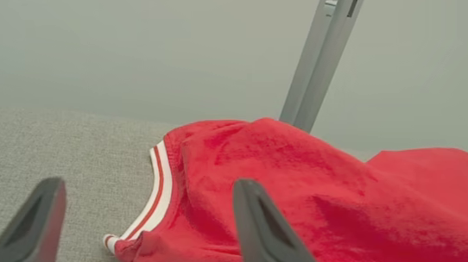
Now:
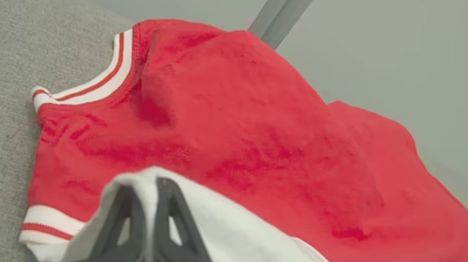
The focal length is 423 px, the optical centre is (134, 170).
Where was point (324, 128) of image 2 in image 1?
[355, 199]
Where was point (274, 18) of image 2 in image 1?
[311, 74]
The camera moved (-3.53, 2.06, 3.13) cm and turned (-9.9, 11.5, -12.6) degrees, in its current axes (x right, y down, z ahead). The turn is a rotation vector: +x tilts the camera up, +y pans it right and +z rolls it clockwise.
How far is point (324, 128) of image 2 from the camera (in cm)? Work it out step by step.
Match in image 1: (355, 199)
Lens distortion: small
With the camera's turn undone = (355, 199) rotated by (9.9, -11.5, 12.6) degrees = (253, 162)
Parallax in x = 253 − 324 = -71 px
Pixels from centre = 253 − 134 = 119 px
Depth = (focal length × move right − pixels from centre × move ahead) ÷ parallax = (423 × (-3.53) − 119 × 3.13) ÷ (-71) = (-1493.19 − 372.47) ÷ (-71) = -1865.66 ÷ (-71) = 26.3 cm
